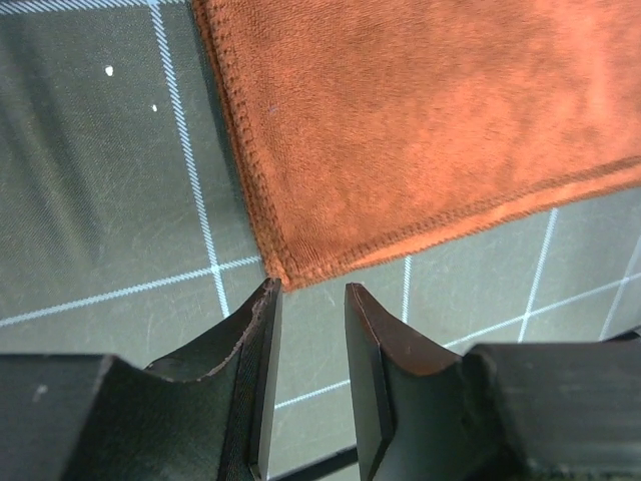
How far should the hand move laterally to line up with the brown cloth located at (399, 127)? (in mm) Tell me briefly.
Answer: Probably 39 mm to the right.
How far does the brown cloth located at (399, 127) lie from the point of view of this shot? (in mm) Tell me briefly.
Answer: Its depth is about 175 mm.
